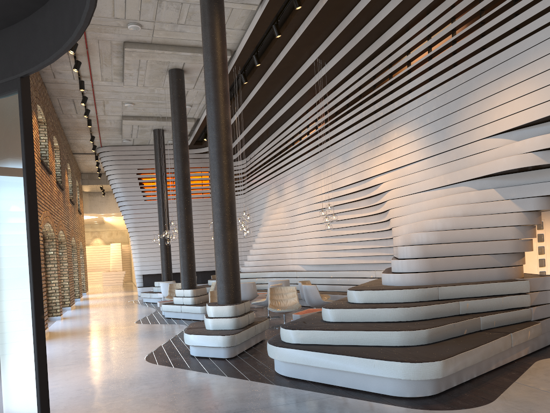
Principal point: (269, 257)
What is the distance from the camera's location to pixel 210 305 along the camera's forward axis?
7109mm

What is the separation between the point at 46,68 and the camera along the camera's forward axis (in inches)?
442

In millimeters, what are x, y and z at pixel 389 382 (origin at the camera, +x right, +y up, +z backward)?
(1150, -1193, -4531)

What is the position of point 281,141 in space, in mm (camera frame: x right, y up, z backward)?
(368, 3658, -14937)

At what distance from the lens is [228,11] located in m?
9.11

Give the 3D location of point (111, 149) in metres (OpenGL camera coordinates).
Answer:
(-6.32, 4.35, -18.99)

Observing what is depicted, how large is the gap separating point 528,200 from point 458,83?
6.90 feet

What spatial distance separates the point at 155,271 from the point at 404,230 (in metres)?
13.6

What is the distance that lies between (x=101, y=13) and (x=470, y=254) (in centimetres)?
787

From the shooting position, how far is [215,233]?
23.8ft

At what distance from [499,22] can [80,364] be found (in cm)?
745

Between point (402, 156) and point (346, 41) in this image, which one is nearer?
point (402, 156)

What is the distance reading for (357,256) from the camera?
11450 mm

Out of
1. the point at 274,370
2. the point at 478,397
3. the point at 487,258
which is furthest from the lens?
the point at 487,258

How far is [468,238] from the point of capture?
6.45m

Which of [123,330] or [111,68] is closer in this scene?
[123,330]

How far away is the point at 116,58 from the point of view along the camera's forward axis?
35.9 feet

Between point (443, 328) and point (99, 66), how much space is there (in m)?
10.1

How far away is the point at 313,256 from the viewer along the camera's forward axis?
504 inches

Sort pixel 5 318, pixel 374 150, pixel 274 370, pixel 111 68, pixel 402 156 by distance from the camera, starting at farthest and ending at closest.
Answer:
pixel 111 68 → pixel 374 150 → pixel 402 156 → pixel 274 370 → pixel 5 318

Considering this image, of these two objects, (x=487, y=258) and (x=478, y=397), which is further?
(x=487, y=258)

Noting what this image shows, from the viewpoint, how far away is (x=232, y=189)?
7258 millimetres

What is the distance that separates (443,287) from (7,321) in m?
4.86
